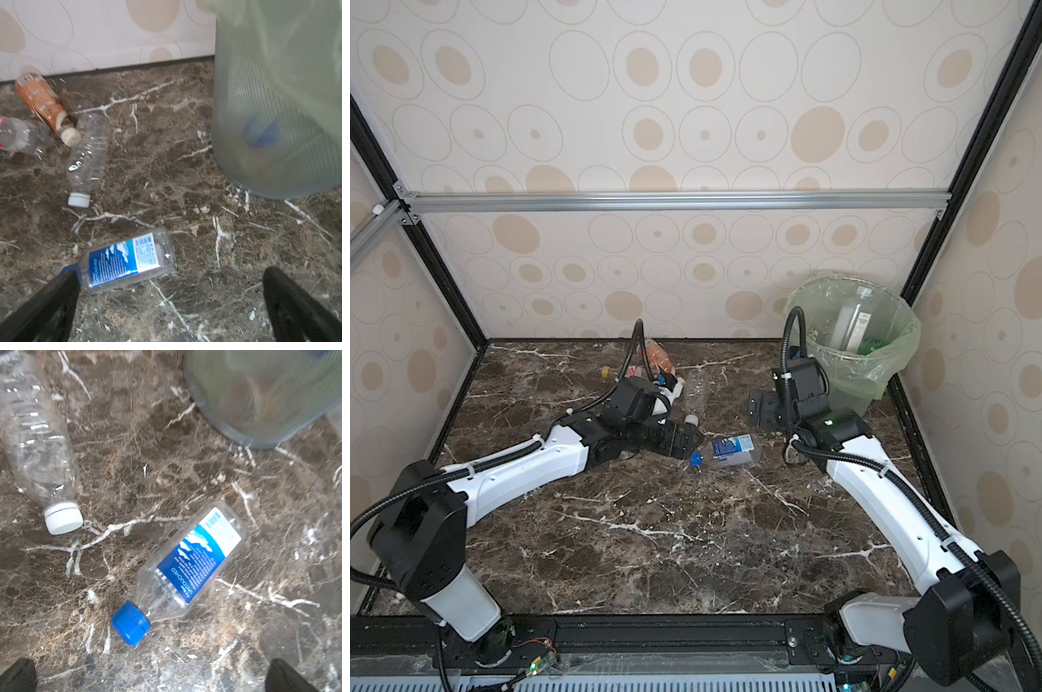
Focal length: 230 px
Operator: Lateral offset, tool tip to the blue-labelled bottle located at (194, 555)? Answer in cm. Number only. Count right as positive.
Robot: 4.2
Operator: From the camera, how far is the blue-labelled bottle located at (194, 555)? Answer in cm. Number only.
Robot: 21.0
